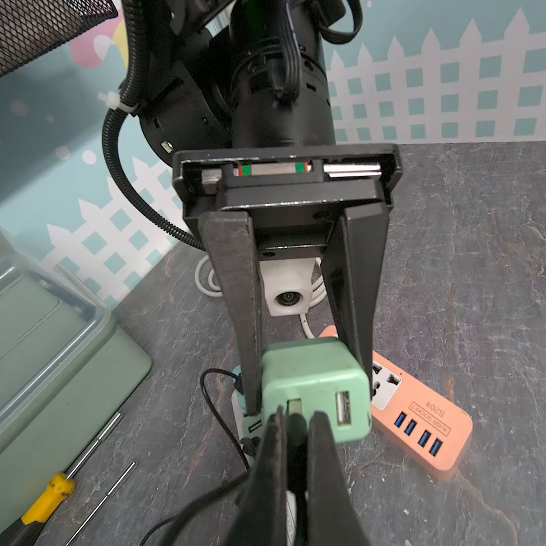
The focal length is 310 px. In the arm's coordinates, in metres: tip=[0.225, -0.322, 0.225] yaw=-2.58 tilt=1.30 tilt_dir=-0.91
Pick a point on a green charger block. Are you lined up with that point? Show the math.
Green charger block: at (321, 401)
Spot straight below the gripper: (396, 539)
Gap right in the image ≈ 0.005 m (measured parallel to the ground, though from here the point appears left of the landing spot)
Gap up in the image ≈ 0.016 m
Image right, in the arm's axes = (cos(yaw), sin(yaw)) = (cos(-2.58), sin(-2.58)) = (-0.846, -0.533)
Image up, in the arm's axes = (-sin(yaw), cos(yaw)) = (0.533, -0.846)
Move = gap right × image right + gap up × image up = 0.005 × (-0.846, -0.533) + 0.016 × (0.533, -0.846) = (0.004, -0.016) m
New position = tip + move = (0.225, -0.322) + (0.004, -0.016) = (0.229, -0.338) m
Length of the move = √(0.004² + (-0.016)²) = 0.016 m
Lined up (within 0.02 m)? 0.016 < 0.02, so yes
